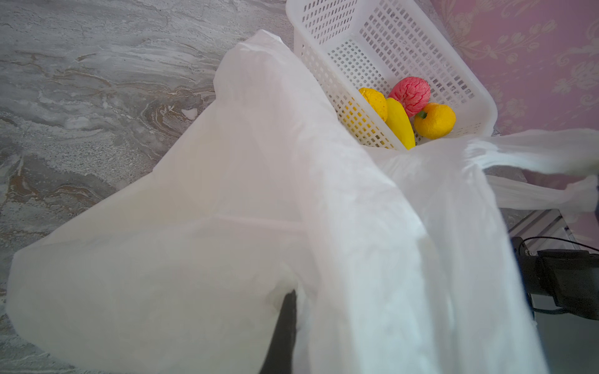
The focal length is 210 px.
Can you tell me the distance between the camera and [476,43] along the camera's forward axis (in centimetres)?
61.3

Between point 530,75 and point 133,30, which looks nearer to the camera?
point 133,30

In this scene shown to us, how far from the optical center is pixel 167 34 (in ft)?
1.085

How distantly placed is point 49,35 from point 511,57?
0.952 metres

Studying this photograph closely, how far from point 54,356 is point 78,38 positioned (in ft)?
1.188

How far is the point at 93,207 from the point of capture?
24.1 centimetres

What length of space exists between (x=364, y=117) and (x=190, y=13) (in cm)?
33.4

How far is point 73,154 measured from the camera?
25.2cm

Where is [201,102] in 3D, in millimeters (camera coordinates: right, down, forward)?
(-146, -116, 319)

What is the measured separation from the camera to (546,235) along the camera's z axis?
1.683 feet

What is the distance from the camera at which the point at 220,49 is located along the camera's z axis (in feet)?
1.159

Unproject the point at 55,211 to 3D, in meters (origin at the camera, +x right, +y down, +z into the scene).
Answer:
(-0.270, 0.030, 0.234)

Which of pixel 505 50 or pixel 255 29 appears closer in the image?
pixel 255 29

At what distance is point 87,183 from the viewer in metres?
0.250

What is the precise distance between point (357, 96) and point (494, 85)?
60.2 centimetres

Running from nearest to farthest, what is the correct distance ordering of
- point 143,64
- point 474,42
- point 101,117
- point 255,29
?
point 101,117
point 143,64
point 255,29
point 474,42

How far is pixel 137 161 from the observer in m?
0.272

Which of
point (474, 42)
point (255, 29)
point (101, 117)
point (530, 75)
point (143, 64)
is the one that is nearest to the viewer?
point (101, 117)

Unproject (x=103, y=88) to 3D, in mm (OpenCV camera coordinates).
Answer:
(-261, -119, 281)

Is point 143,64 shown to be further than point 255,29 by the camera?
No

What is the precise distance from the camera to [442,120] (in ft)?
1.279

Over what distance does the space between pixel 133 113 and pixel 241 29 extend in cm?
22.9

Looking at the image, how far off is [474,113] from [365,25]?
268 mm
